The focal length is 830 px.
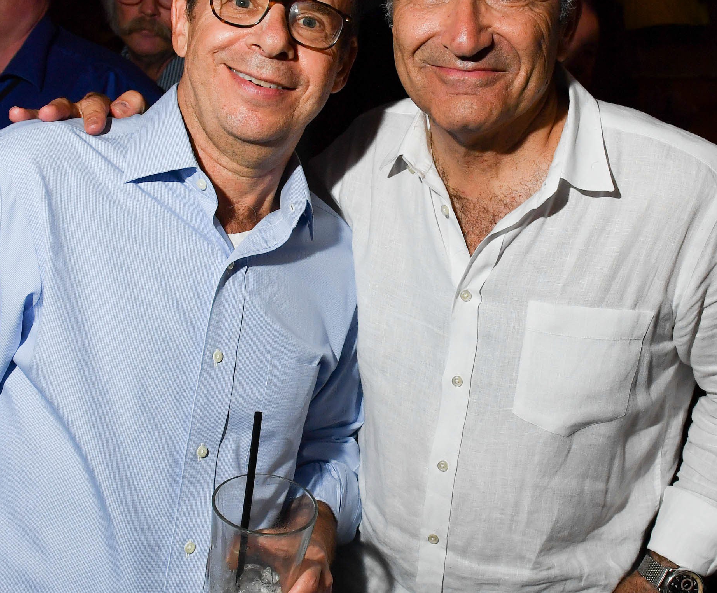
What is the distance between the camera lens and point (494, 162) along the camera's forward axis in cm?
156

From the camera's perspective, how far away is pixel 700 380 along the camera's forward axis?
5.15ft

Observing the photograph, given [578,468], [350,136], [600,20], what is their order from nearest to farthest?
1. [578,468]
2. [350,136]
3. [600,20]

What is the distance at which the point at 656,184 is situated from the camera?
4.76 ft

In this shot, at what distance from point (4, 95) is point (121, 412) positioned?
1332mm

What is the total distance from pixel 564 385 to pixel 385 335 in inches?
13.0

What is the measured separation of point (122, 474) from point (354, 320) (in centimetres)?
53

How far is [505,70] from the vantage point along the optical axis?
144cm

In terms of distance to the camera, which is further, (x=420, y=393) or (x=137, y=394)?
(x=420, y=393)

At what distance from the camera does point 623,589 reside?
158 centimetres

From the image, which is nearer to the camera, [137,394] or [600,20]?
[137,394]

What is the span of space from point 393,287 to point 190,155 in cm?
46

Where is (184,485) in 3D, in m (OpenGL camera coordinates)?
(-0.27, -0.29, -1.31)

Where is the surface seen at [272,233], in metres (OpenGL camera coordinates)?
(-0.14, 0.11, -1.39)

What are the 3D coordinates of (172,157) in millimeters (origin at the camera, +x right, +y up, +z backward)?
(-299, 224, -1324)

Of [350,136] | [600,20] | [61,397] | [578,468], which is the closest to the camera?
[61,397]

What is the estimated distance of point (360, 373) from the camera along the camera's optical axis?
1642mm

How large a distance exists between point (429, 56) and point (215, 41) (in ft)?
1.22

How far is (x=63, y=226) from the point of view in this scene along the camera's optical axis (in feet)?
4.16

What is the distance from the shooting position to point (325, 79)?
1431 mm

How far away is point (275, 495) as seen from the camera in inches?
47.8

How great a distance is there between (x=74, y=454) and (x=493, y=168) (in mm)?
887
